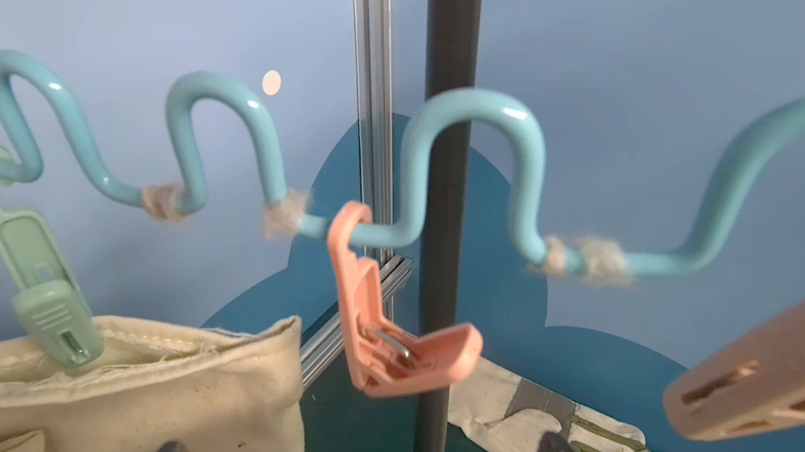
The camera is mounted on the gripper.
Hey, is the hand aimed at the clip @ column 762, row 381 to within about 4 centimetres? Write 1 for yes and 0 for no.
0
